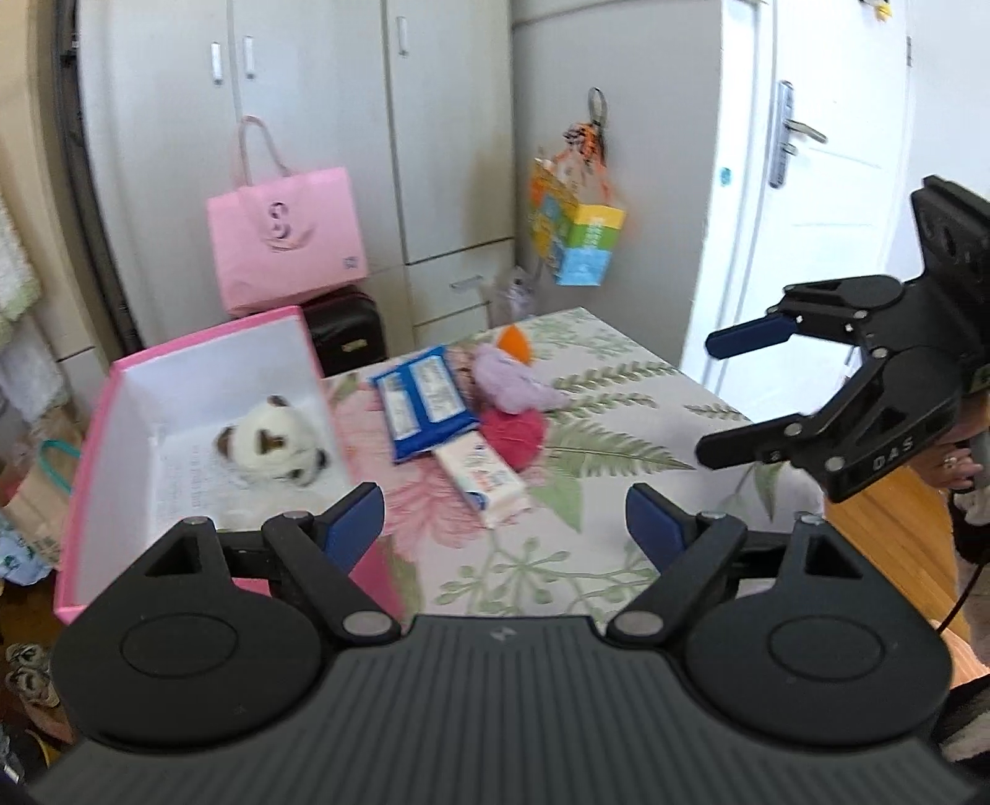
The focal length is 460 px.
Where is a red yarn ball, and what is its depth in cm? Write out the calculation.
Location: (513, 433)
Endpoints: (486, 439), (543, 442)
Span in pixels = √((543 − 486)² + (442 − 439)²) = 57 px
Actual span ≈ 4.9 cm
Distance from the camera = focal length × actual span ÷ span in pixels = 460 × 4.9 ÷ 57 = 39.5 cm
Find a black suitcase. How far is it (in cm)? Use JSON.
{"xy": [347, 330], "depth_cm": 90.9}
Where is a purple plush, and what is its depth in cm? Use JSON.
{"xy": [513, 381], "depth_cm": 38.4}
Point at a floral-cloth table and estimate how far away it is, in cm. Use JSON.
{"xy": [619, 396], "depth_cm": 47.1}
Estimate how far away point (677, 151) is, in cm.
72.0
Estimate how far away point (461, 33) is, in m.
0.90
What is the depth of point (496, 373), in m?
0.38
